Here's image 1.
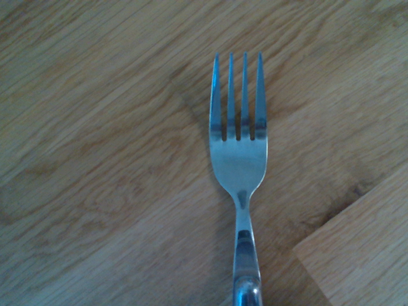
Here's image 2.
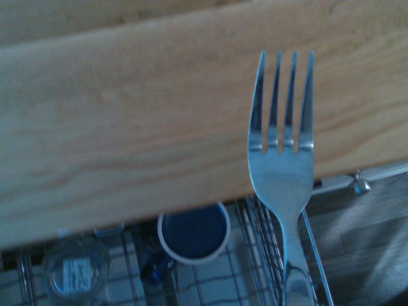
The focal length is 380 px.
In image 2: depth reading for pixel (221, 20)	29 cm
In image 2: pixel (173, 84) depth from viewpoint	28 cm
